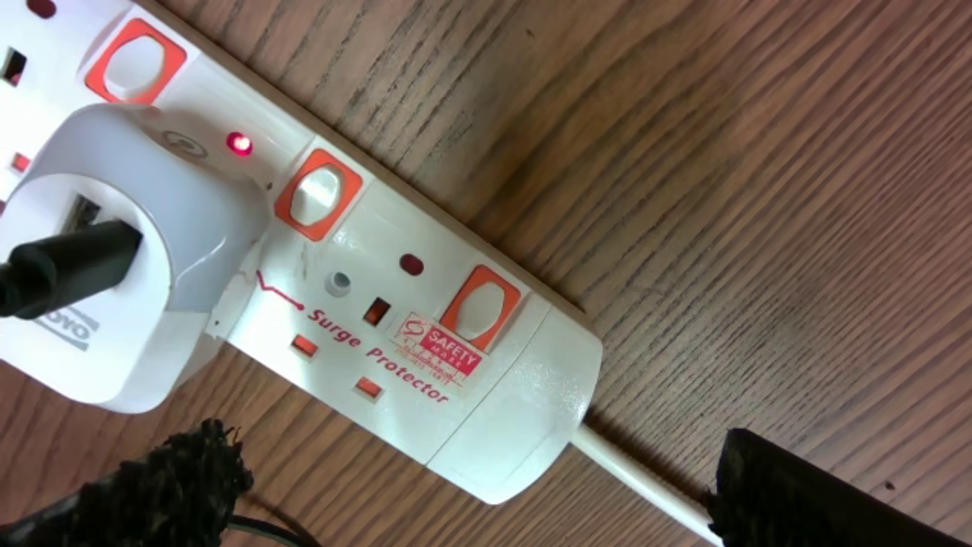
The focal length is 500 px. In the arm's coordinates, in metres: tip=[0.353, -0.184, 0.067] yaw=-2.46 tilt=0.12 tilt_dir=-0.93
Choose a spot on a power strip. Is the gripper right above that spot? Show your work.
Power strip: pixel (400, 319)
Where the gripper would land: (481, 343)
Offset right in the picture: about -0.023 m
Offset up in the picture: about 0.007 m
Picture right, in the arm's axes = (cos(yaw), sin(yaw)) = (cos(-2.46), sin(-2.46)) = (-0.777, -0.630)
Picture up, in the arm's axes = (-sin(yaw), cos(yaw)) = (0.630, -0.777)
Move = offset right * picture right + offset up * picture up = -0.023 * (-0.777, -0.630) + 0.007 * (0.630, -0.777) = (0.022, 0.009) m
New position = tip + move = (0.353, -0.184) + (0.022, 0.009) = (0.375, -0.175) m
Distance to move = sqrt(0.022^2 + 0.009^2) = 0.024 m
Lined up (within 0.02 m)? 0.024 >= 0.02, so no
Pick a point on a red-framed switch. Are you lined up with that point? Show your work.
Red-framed switch: pixel (322, 189)
Where the gripper would land: (481, 343)
Offset right in the picture: about -0.043 m
Offset up in the picture: about 0.042 m
Picture right, in the arm's axes = (cos(yaw), sin(yaw)) = (cos(-2.46), sin(-2.46)) = (-0.777, -0.630)
Picture up, in the arm's axes = (-sin(yaw), cos(yaw)) = (0.630, -0.777)
Move = offset right * picture right + offset up * picture up = -0.043 * (-0.777, -0.630) + 0.042 * (0.630, -0.777) = (0.060, -0.006) m
New position = tip + move = (0.353, -0.184) + (0.060, -0.006) = (0.413, -0.190) m
Distance to move = sqrt(0.060^2 + (-0.006)^2) = 0.060 m
Lined up (within 0.02 m)? 0.060 >= 0.02, so no
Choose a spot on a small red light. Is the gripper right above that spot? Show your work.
Small red light: pixel (237, 142)
Where the gripper would land: (481, 343)
Offset right in the picture: about -0.063 m
Offset up in the picture: about 0.055 m
Picture right, in the arm's axes = (cos(yaw), sin(yaw)) = (cos(-2.46), sin(-2.46)) = (-0.777, -0.630)
Picture up, in the arm's axes = (-sin(yaw), cos(yaw)) = (0.630, -0.777)
Move = offset right * picture right + offset up * picture up = -0.063 * (-0.777, -0.630) + 0.055 * (0.630, -0.777) = (0.084, -0.003) m
New position = tip + move = (0.353, -0.184) + (0.084, -0.003) = (0.437, -0.187) m
Distance to move = sqrt(0.084^2 + (-0.003)^2) = 0.084 m
Lined up (within 0.02 m)? 0.084 >= 0.02, so no
